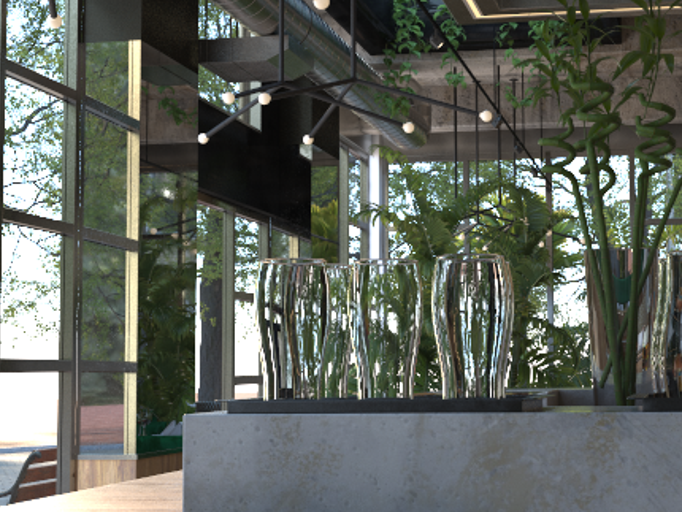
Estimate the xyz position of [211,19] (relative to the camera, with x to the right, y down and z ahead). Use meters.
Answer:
(-1.01, -1.85, 11.11)

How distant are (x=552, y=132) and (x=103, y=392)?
886 centimetres

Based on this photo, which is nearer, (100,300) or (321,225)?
(100,300)

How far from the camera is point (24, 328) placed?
8.07 metres

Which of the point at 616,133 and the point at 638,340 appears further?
the point at 616,133

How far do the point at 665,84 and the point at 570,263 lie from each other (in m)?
2.37

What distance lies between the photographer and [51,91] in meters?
8.36

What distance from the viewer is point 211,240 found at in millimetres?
11212

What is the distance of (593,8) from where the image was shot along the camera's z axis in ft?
13.4

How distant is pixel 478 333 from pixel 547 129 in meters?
14.6

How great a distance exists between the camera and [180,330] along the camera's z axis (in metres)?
9.22

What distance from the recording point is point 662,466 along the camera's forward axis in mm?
1739

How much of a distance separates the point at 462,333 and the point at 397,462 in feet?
0.61

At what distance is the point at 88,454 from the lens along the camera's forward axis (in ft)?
28.0

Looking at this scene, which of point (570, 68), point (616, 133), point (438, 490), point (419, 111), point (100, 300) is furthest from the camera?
point (616, 133)

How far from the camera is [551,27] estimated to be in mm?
11256

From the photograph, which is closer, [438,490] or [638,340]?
[438,490]

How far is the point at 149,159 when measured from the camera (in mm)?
8762

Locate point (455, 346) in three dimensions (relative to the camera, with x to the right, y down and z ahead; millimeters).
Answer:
(152, 119, 1843)

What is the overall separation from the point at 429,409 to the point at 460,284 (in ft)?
0.55

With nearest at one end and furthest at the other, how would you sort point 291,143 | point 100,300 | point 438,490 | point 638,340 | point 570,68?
point 438,490 < point 638,340 < point 570,68 < point 100,300 < point 291,143

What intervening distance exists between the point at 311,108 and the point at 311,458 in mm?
10833

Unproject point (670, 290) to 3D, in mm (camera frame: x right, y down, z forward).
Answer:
(434, 46, 1832)
